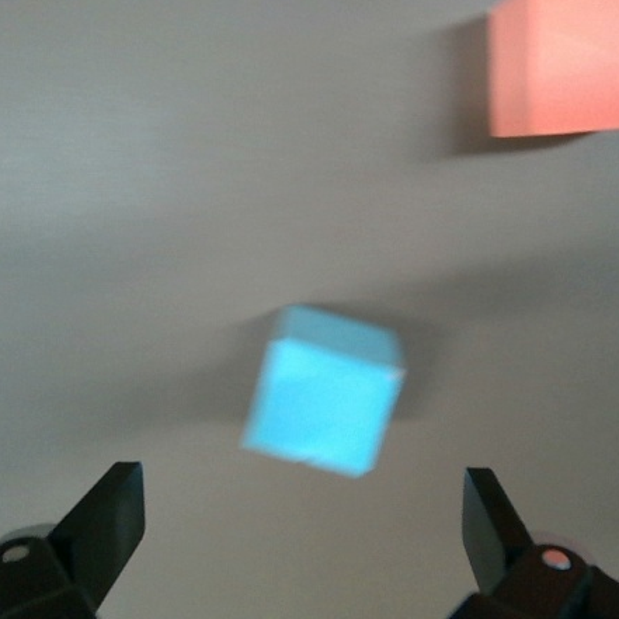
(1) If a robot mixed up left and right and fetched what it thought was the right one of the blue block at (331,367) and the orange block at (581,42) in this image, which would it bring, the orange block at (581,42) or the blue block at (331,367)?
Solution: the blue block
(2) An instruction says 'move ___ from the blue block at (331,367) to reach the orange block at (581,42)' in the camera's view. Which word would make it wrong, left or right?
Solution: left
